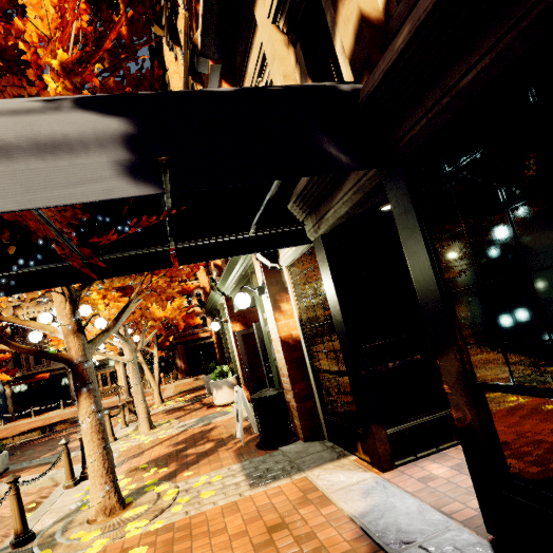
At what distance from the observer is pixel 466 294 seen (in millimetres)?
2558

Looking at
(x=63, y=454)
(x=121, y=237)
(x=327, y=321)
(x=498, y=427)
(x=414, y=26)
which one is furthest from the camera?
(x=63, y=454)

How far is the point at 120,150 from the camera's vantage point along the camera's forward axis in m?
2.26

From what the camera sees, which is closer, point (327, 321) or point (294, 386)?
point (327, 321)

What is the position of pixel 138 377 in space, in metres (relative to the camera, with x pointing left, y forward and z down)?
(4.12, 9.61, 3.03)

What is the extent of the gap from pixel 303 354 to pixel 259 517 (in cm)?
280

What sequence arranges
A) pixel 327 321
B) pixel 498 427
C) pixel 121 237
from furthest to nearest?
pixel 327 321, pixel 121 237, pixel 498 427

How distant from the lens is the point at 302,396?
18.8 ft

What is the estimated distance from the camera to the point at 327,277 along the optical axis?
4450mm

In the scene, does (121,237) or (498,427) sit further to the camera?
(121,237)

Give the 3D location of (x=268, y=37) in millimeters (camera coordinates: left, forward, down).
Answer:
(132, 4923, -3275)

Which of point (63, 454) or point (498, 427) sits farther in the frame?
point (63, 454)

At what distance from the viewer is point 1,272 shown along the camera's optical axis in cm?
352

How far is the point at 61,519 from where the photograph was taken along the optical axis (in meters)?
4.39

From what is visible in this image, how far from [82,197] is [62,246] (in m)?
1.80

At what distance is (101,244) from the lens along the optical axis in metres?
3.91

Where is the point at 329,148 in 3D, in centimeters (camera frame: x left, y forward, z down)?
(-40, 272, -97)

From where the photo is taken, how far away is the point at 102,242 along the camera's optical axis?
3776mm

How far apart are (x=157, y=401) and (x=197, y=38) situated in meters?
13.7

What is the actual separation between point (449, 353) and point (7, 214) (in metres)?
4.48

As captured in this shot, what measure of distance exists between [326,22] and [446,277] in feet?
10.2

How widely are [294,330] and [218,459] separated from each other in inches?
104

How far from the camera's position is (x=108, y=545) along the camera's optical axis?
3500 mm
